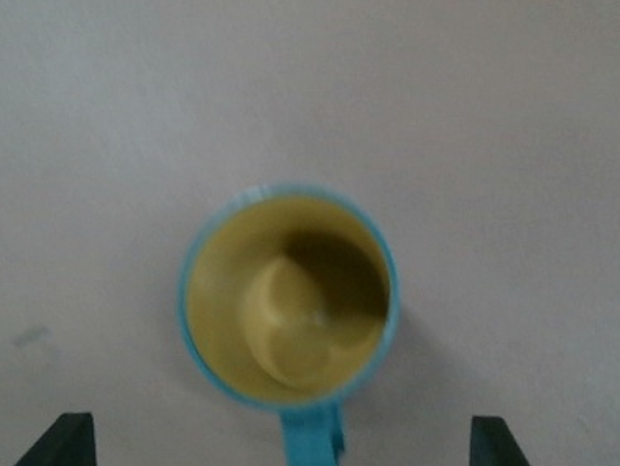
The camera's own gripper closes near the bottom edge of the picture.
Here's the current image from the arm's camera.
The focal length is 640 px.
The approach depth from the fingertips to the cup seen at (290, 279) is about 16.7 cm.
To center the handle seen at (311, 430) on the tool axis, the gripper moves 0.6 cm to the right and 2.2 cm down.
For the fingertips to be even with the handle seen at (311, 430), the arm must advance 6.4 cm.
